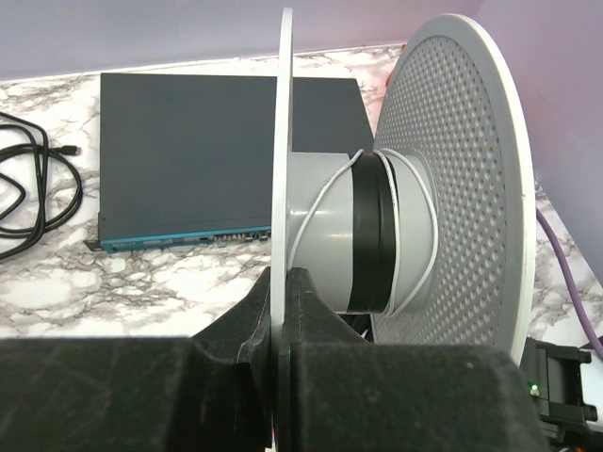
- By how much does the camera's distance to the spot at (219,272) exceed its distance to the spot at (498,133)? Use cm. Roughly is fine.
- 44 cm
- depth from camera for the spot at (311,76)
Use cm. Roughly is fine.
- 74 cm
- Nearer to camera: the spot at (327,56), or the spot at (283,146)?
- the spot at (283,146)
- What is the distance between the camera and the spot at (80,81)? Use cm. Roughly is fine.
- 62 cm
